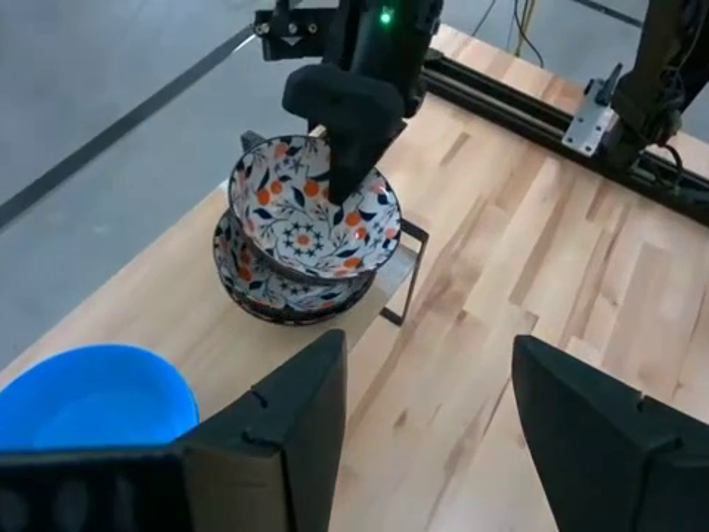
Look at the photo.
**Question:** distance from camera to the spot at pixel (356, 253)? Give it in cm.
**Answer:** It's roughly 37.9 centimeters from the lens.

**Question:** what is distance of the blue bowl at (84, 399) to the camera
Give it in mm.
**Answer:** Around 333 millimeters.

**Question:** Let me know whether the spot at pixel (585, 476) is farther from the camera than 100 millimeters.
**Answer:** nope

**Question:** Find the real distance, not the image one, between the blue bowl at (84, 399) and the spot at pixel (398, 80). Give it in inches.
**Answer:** Straight line: 12.0 inches.

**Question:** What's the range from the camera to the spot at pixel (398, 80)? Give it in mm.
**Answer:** Somewhere near 333 millimeters.

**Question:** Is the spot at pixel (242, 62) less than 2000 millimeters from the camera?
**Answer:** nope

